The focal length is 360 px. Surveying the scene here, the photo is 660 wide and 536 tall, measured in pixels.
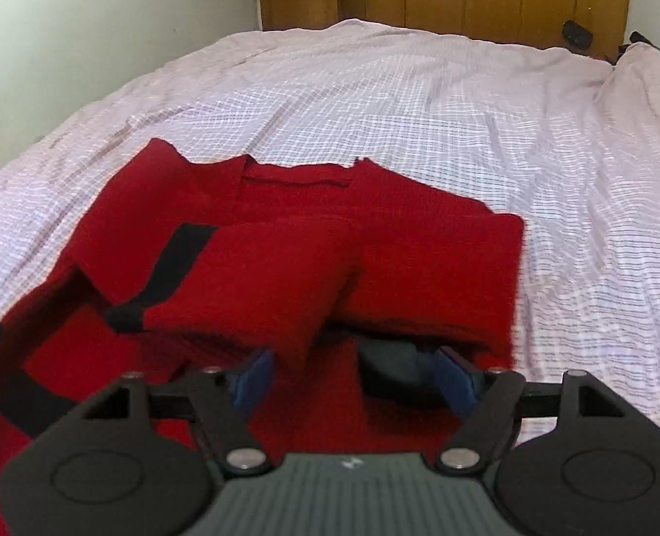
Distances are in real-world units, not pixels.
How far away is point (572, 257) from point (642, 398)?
14.2cm

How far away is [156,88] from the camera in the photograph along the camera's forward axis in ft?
2.427

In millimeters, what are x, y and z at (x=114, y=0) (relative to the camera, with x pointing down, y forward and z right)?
(-1478, 1355, -1230)

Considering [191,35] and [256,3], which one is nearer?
[191,35]

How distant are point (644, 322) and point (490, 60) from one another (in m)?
0.840

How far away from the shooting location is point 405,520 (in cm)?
4.2

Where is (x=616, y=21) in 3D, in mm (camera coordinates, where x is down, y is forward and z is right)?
(-1687, 1443, 1906)

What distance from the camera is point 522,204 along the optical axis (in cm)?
33.0

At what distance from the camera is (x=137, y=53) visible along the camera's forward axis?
5.518 ft

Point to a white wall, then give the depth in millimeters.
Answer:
(78, 36), 1254 millimeters

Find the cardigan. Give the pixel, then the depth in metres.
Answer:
[397,237], 0.286 metres

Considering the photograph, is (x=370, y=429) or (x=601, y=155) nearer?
(x=370, y=429)

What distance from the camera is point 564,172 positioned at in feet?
1.234

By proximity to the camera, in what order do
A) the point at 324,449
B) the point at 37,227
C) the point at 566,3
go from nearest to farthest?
the point at 324,449
the point at 37,227
the point at 566,3

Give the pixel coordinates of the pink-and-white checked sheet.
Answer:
(496, 109)

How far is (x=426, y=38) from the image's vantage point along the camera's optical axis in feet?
3.185

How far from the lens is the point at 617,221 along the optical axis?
28.8 centimetres

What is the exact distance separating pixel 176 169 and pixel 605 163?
20.46 inches

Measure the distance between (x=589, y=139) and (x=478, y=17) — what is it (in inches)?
82.44

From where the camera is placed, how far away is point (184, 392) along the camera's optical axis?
0.085m
